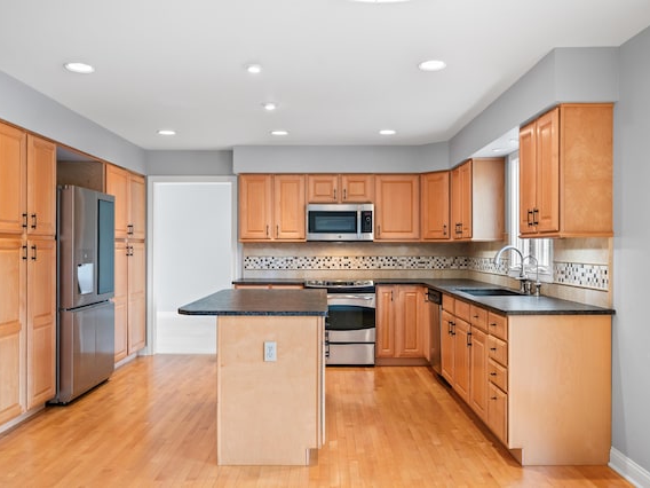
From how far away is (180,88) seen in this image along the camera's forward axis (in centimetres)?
375

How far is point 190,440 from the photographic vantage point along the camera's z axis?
3434 mm

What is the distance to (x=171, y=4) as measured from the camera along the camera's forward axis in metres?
2.45

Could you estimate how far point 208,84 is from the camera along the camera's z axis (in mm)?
3652

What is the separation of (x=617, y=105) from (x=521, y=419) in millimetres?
1876

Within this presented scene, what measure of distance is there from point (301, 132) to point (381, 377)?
8.23 feet

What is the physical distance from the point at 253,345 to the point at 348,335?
2.61 m

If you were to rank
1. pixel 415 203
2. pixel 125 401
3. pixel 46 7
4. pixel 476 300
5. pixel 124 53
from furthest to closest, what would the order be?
1. pixel 415 203
2. pixel 125 401
3. pixel 476 300
4. pixel 124 53
5. pixel 46 7

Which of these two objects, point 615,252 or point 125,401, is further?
point 125,401

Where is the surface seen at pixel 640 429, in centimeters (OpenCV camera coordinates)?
(165, 97, 281)

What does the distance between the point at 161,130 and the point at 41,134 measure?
53.8 inches

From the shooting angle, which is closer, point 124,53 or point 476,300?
point 124,53

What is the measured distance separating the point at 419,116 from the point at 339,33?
1.91 meters

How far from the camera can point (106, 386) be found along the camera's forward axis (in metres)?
4.77

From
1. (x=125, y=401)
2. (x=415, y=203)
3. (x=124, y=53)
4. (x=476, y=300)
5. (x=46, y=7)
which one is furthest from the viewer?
(x=415, y=203)

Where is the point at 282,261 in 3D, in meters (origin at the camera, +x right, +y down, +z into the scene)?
(-0.51, 0.21, 6.28)

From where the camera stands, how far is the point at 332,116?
458 centimetres

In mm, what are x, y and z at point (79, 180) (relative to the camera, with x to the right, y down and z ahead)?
(-2322, -601, 5005)

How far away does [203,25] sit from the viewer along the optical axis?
2691 millimetres

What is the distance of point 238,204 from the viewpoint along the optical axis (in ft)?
20.0

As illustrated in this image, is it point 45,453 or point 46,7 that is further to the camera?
point 45,453

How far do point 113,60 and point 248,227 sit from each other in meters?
2.91

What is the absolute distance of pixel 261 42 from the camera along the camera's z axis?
2927mm
